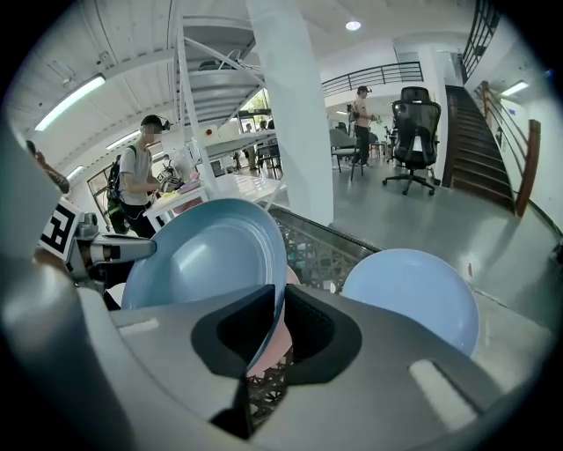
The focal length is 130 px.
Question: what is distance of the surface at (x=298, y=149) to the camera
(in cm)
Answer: 66.6 centimetres.

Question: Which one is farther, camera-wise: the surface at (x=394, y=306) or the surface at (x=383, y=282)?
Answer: The surface at (x=383, y=282).

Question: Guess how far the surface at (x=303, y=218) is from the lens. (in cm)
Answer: 46.6 centimetres.

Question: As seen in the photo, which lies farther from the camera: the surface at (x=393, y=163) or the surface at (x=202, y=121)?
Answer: The surface at (x=393, y=163).

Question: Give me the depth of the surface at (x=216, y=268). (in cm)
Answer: 16.8 centimetres.

